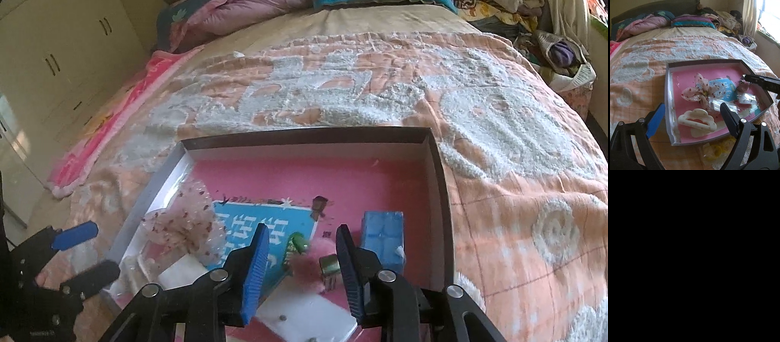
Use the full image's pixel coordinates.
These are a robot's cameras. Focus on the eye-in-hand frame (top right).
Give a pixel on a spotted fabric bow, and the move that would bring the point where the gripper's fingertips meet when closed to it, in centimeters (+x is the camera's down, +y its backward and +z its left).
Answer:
(702, 90), offset (-1.9, -5.8, -2.4)

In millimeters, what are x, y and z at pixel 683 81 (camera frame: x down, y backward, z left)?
(-10, -240, 33)

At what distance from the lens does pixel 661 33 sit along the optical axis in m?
0.611

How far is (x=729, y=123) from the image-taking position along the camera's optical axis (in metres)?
0.077

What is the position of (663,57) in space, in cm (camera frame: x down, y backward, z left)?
(-12.4, -32.4, 14.0)

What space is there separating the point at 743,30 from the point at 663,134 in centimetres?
202.3

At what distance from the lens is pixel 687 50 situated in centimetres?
37.3

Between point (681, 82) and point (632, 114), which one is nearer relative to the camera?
point (632, 114)

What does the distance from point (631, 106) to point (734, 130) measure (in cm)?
23.6

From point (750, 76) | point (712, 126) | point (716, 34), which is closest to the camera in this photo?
point (712, 126)

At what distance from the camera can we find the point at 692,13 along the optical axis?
4.194 feet

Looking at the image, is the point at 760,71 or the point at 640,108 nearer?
the point at 640,108

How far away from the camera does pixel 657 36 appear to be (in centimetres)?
55.1

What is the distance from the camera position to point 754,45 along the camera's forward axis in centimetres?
105.2

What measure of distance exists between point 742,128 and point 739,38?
1665 mm

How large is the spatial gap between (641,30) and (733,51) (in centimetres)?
111.2

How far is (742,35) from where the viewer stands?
1192 mm

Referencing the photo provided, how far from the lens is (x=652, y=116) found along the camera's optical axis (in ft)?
0.247
